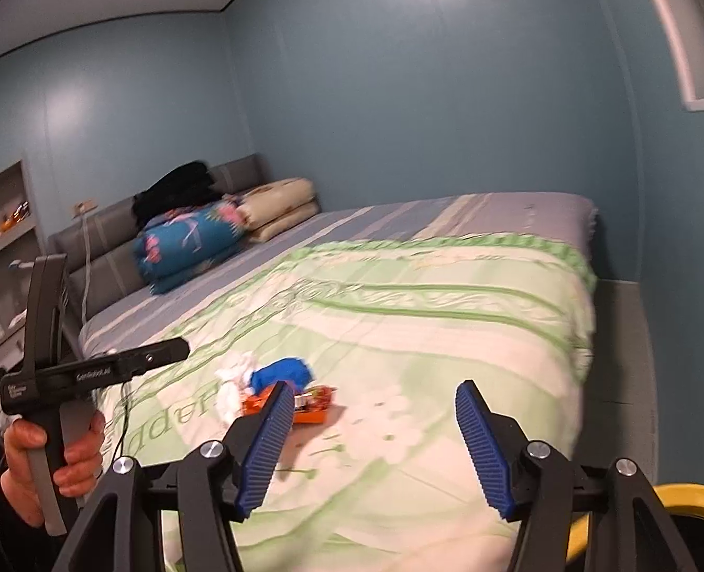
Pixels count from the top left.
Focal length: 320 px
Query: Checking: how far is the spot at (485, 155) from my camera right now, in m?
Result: ~1.47 m.
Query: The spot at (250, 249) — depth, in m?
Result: ~1.86 m.
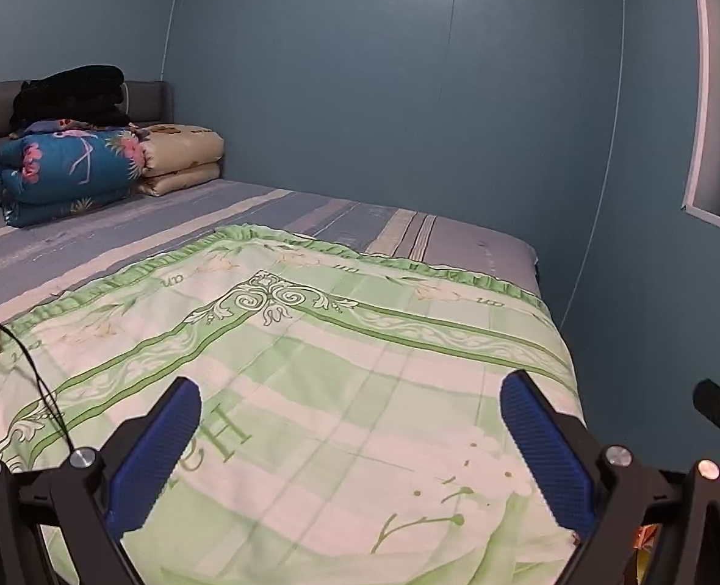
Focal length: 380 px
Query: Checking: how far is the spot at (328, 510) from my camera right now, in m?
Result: ~0.34 m.
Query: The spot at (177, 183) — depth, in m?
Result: ~1.67 m.
